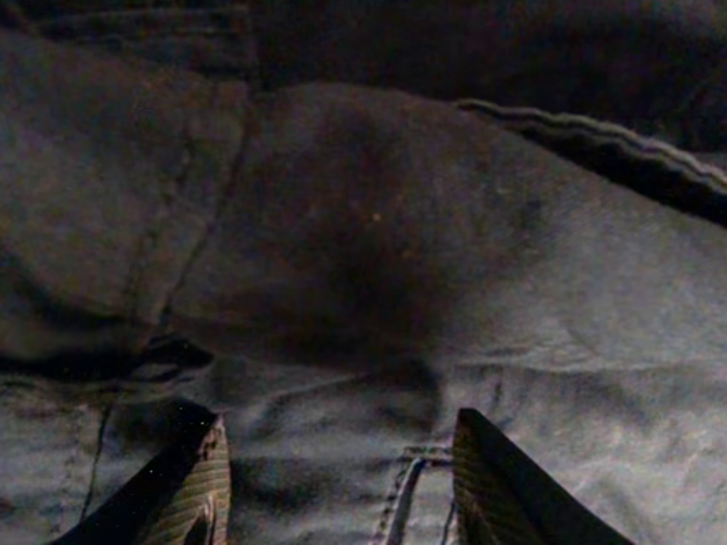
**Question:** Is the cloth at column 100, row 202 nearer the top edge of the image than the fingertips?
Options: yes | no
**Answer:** yes

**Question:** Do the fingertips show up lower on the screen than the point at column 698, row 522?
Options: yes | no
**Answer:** no

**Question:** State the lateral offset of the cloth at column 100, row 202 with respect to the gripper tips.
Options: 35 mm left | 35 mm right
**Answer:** 35 mm left

